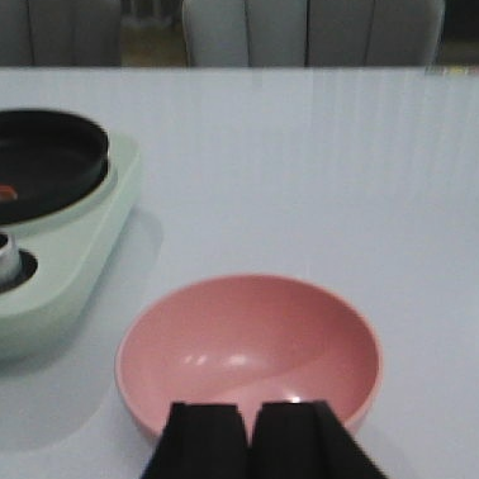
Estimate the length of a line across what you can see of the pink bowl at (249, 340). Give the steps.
Physical size ≈ 13.6 cm
Edge pixels: (116, 358), (380, 351)
Size in pixels = √((380 - 116)² + (358 - 351)²) = 264 px
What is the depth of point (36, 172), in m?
0.506
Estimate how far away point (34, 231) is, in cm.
42.2
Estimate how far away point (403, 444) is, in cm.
34.6
